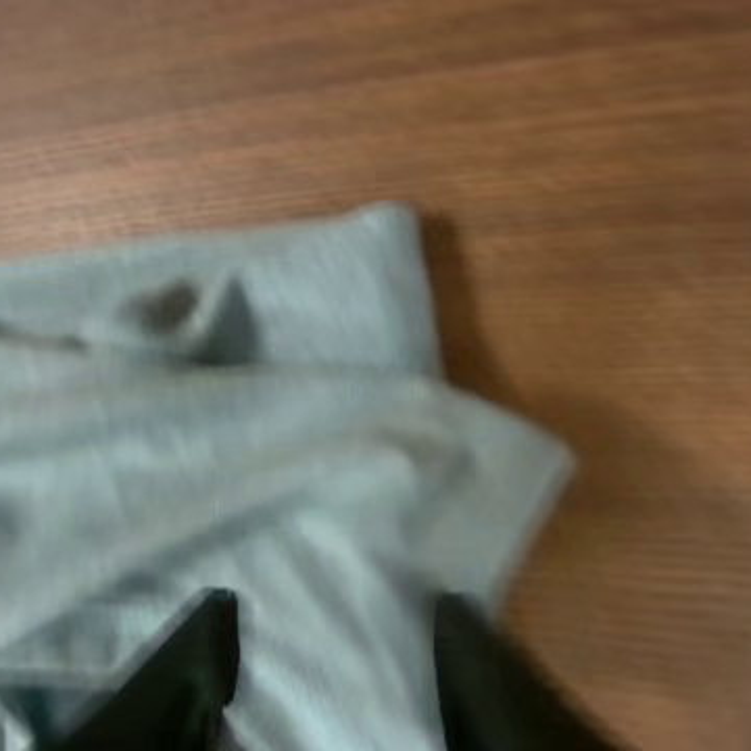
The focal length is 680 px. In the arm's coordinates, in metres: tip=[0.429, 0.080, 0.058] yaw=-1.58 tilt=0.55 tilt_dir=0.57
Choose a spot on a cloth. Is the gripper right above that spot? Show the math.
Cloth: pixel (76, 437)
Where the gripper would land: (425, 530)
Offset right in the picture ≈ -0.099 m
Offset up in the picture ≈ 0.019 m
Picture right, in the arm's axes = (cos(yaw), sin(yaw)) = (cos(-1.58), sin(-1.58)) = (-0.009, -1.000)
Picture up, in the arm's axes = (-sin(yaw), cos(yaw)) = (1.000, -0.009)
Move = offset right × picture right + offset up × picture up = -0.099 × (-0.009, -1.000) + 0.019 × (1.000, -0.009) = (0.020, 0.099) m
Target = tip + move = (0.429, 0.080) + (0.020, 0.099) = (0.449, 0.179) m
Distance to move = √(0.020² + 0.099²) = 0.101 m
Lined up (within 0.02 m)? 0.101 ≥ 0.02, so no
